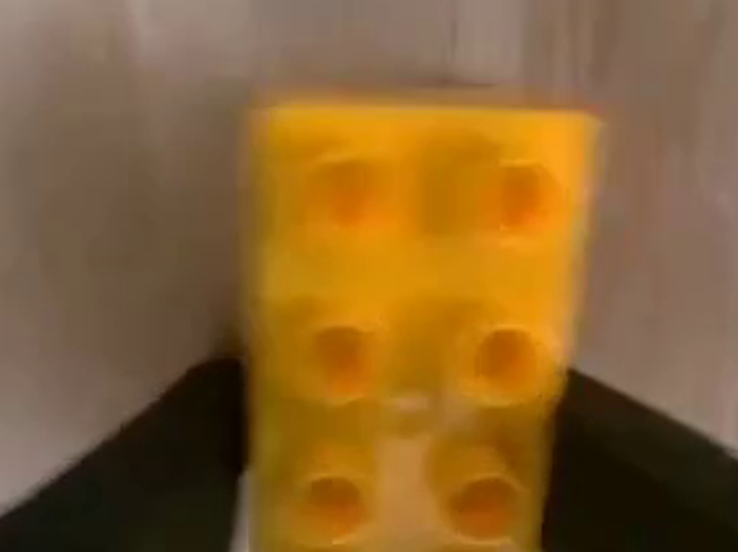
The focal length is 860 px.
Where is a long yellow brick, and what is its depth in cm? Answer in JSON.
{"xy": [420, 372], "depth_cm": 8.7}
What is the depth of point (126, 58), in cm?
9.0
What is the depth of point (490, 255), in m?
0.08
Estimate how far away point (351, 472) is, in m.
0.09
